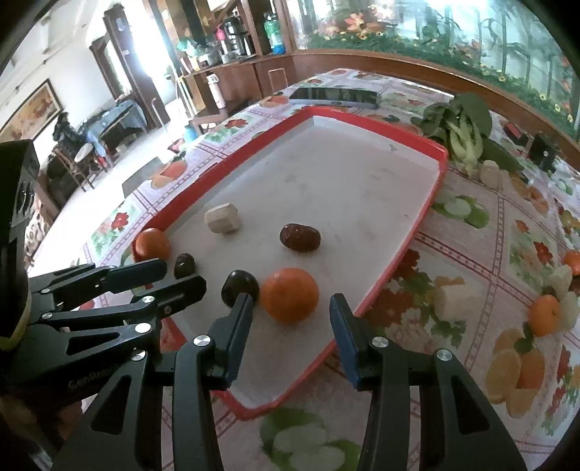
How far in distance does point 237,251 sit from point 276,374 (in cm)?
10.6

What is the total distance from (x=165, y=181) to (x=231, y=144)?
113mm

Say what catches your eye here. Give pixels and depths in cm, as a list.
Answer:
- pale block (222, 218): 18.7 cm
- dark round fruit (239, 286): 14.8 cm
- tray (362, 199): 19.9 cm
- dark red date (300, 237): 16.8 cm
- phone (333, 96): 33.9 cm

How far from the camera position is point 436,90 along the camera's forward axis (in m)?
0.341

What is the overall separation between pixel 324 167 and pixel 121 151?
12.895 ft

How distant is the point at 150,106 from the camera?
8.224 feet

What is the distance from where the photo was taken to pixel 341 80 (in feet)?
1.357

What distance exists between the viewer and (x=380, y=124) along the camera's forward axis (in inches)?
8.97

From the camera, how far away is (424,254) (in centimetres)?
15.8

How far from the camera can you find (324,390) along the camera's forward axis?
0.394 feet

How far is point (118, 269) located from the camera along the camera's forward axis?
0.422 feet

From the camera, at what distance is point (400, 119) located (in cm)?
28.6

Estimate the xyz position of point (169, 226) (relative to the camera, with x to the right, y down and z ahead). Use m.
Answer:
(-0.129, -0.017, 0.219)

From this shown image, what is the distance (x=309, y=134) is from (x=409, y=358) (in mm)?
287

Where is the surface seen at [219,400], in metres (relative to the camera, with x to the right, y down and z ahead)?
(-0.049, 0.113, 0.124)

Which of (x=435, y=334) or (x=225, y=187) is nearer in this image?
(x=435, y=334)

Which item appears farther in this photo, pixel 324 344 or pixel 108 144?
pixel 108 144

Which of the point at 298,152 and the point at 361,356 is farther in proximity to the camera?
the point at 298,152
